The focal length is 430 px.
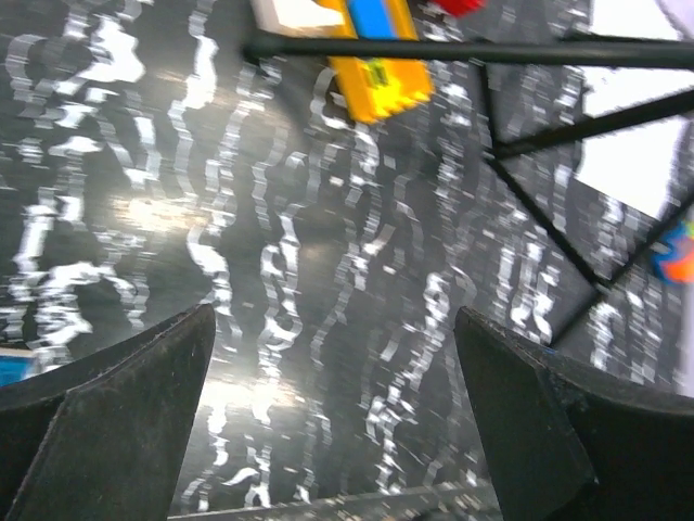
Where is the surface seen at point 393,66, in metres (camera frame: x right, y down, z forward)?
(0.047, -0.173, 0.370)

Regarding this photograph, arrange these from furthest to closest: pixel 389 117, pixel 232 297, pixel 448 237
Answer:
pixel 448 237 → pixel 389 117 → pixel 232 297

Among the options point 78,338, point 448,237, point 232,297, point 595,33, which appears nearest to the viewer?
point 78,338

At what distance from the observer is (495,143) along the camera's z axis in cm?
39.6

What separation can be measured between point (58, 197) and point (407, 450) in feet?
1.12

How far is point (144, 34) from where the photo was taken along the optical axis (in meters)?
0.27

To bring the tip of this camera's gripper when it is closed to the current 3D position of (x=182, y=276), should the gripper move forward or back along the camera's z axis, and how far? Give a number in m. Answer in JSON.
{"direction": "forward", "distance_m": 0.137}

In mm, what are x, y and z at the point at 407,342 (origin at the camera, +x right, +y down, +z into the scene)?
(62, 72, 388)

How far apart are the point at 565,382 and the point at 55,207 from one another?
0.28m

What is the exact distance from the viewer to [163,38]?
280 mm

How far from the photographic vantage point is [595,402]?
0.07 m

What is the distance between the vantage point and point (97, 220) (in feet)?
0.85

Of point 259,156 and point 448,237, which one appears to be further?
point 448,237

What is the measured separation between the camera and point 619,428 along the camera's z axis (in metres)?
0.06

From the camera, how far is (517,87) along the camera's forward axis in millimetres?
474

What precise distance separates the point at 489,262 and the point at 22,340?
15.77 inches

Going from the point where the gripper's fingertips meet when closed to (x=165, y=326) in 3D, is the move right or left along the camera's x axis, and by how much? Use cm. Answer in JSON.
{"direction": "left", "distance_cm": 4.6}

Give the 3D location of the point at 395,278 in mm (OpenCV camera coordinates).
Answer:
(50, 13, 381)

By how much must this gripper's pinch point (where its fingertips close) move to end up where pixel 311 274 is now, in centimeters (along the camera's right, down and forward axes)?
(-2.0, -1.0, 18.8)

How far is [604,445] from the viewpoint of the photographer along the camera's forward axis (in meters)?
0.07

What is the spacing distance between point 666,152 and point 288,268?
673mm

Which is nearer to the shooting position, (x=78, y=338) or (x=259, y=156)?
(x=78, y=338)

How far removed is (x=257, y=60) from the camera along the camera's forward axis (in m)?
0.32

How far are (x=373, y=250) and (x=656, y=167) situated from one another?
0.55 metres

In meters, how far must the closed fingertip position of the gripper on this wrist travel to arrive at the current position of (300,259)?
0.19

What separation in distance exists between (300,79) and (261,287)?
0.17m

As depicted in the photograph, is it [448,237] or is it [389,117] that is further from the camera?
[448,237]
